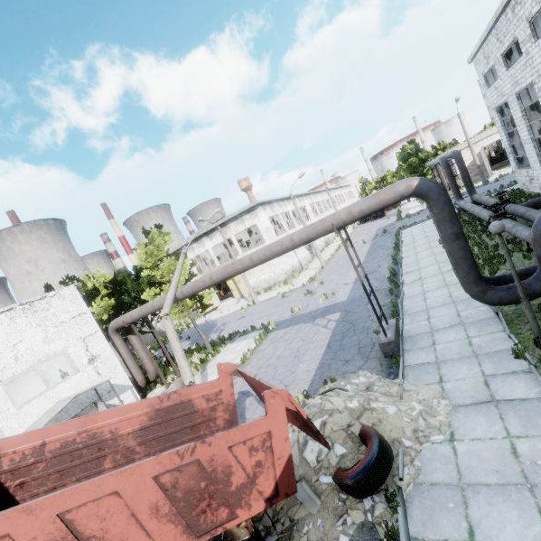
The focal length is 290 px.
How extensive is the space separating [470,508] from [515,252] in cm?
1272

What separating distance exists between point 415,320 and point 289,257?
2486 centimetres

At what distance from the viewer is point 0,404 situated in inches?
444

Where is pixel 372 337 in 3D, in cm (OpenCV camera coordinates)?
(428, 282, 1209)

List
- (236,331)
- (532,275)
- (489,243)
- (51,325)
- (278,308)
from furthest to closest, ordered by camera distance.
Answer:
(278,308)
(236,331)
(489,243)
(51,325)
(532,275)

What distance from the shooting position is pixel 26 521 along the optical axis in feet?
11.4

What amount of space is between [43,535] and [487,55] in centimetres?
3050

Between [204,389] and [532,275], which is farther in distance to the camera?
[532,275]

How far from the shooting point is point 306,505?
5913 millimetres

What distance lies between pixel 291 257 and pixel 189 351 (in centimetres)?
1785

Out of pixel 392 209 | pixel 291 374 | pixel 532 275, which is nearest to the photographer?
pixel 532 275

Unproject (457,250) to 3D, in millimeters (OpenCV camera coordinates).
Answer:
(5440, -570, 8455)

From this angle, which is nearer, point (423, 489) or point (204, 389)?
point (423, 489)

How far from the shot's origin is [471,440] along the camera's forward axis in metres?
5.95

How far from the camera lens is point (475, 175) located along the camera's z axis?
4014 cm

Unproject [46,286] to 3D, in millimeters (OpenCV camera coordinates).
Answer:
(-19055, 1405, 24459)

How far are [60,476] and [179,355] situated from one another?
6.30 meters

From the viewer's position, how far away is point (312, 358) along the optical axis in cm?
1285

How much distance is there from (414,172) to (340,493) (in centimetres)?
4572

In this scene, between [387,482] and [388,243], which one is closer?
[387,482]

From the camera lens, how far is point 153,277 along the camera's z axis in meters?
20.7

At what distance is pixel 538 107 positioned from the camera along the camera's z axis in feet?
62.1

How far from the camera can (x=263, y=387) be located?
21.7ft
